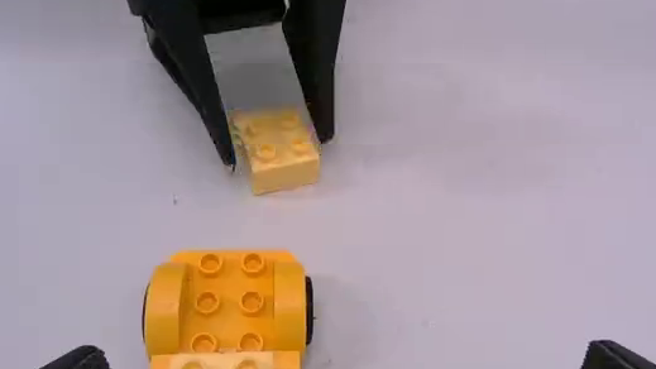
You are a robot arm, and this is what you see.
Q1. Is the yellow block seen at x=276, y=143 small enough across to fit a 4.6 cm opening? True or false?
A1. True

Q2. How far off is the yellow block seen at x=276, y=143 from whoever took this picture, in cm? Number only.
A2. 23.5

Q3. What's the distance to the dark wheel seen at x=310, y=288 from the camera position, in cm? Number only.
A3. 19.0

